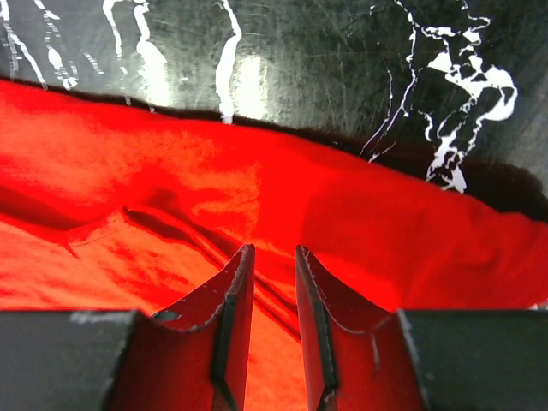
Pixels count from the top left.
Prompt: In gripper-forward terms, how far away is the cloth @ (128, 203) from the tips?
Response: 2.6 cm

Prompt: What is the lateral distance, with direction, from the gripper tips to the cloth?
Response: left by 7.0 cm

